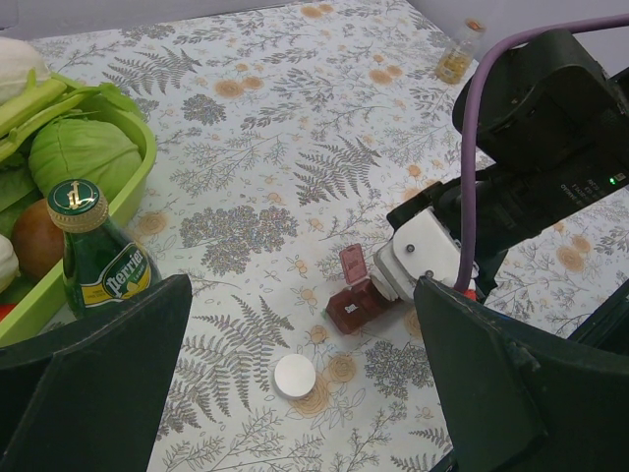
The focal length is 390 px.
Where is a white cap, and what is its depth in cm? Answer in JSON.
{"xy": [296, 374], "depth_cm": 35.1}
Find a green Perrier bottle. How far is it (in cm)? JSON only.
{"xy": [108, 267], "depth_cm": 24.1}
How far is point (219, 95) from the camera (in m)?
0.543
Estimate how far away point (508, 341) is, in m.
0.084
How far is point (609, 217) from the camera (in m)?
0.578
